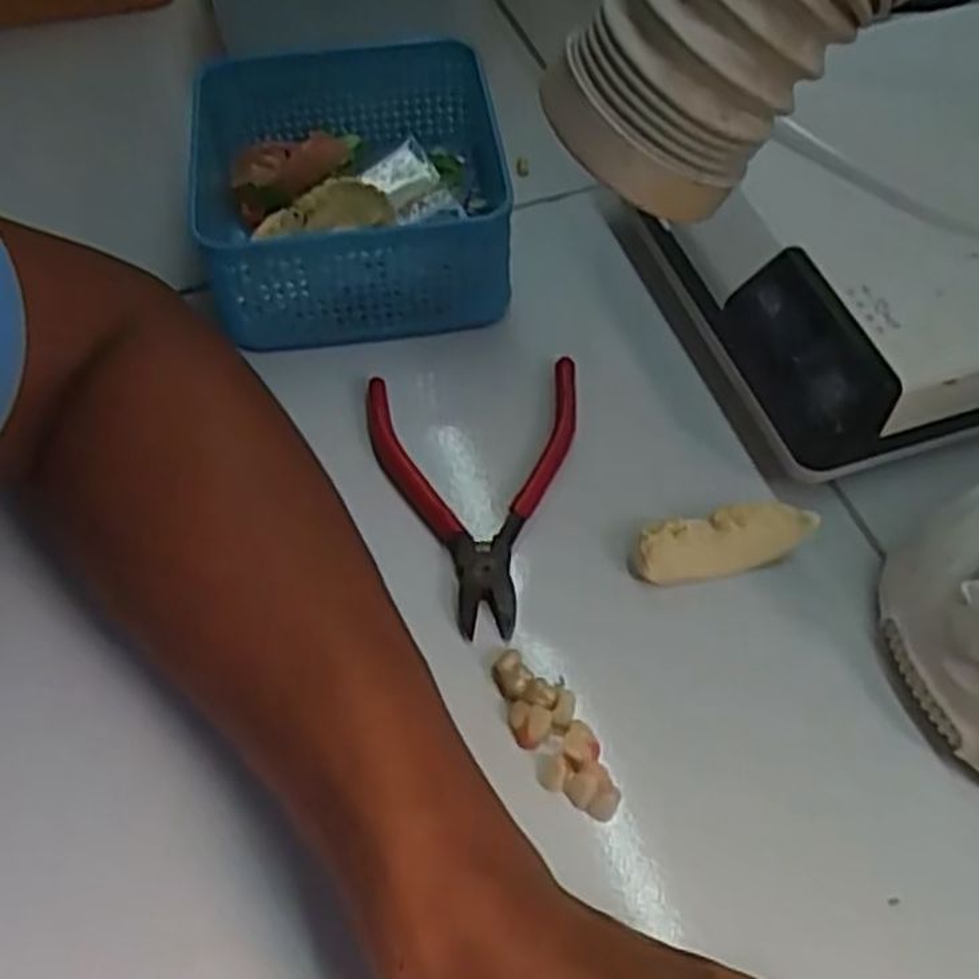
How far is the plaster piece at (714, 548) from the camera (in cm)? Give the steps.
Edges: (630, 563), (819, 517)
True size across the line of sight ~ 7.2 cm
Size in pixels = sqrt((819 - 630)**2 + (563 - 517)**2) = 195 px
Focal length ~ 950 px
Distance from the camera = focal length * true size / size in pixels = 950 * 7.2 / 195 = 35.1 cm
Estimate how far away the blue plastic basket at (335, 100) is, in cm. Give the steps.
Edges: (189, 194), (512, 194)
True size across the line of sight ~ 14.5 cm
Size in pixels = 512 - 189 = 323 px
Distance from the camera = focal length * true size / size in pixels = 950 * 14.5 / 323 = 42.6 cm
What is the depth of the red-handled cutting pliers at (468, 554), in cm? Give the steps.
Edges: (569, 357), (468, 640)
True size across the line of sight ~ 11.7 cm
Size in pixels = sqrt((569 - 468)**2 + (640 - 357)**2) = 300 px
Distance from the camera = focal length * true size / size in pixels = 950 * 11.7 / 300 = 37.0 cm
